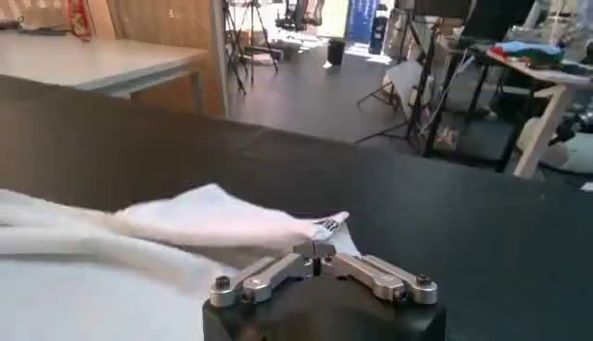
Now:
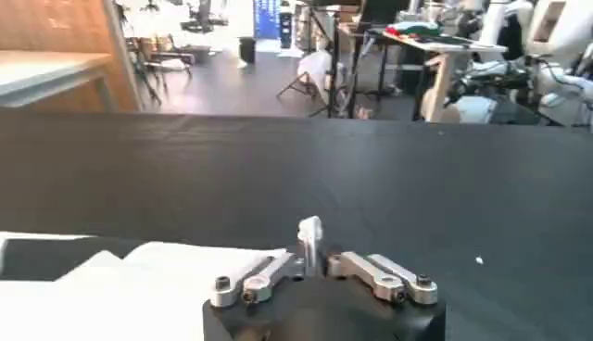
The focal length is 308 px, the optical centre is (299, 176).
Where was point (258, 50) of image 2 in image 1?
[347, 52]
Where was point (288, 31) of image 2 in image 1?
[380, 36]
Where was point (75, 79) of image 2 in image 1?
[175, 72]
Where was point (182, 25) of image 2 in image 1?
[278, 22]
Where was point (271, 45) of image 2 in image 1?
[360, 49]
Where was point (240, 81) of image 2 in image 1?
[323, 81]
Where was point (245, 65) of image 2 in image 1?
[330, 66]
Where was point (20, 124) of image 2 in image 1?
[122, 116]
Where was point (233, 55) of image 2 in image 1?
[320, 54]
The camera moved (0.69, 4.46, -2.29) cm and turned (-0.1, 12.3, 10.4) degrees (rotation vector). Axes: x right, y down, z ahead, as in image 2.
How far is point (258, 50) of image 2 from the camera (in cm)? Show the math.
In image 1: (347, 52)
Lens distortion: small
With the camera's turn undone = (347, 52) rotated by (0.1, -12.3, -10.4) degrees = (258, 51)
Parallax in y = 51 - 50 = 1 px, too small to triangulate
Depth by eye ~ 597.6 cm
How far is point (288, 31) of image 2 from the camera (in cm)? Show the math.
In image 1: (380, 36)
Lens distortion: small
With the camera's turn undone = (380, 36) rotated by (0.1, -12.3, -10.4) degrees = (287, 33)
Parallax in y = 33 - 31 = 2 px, too small to triangulate
Depth by eye ~ 611.2 cm
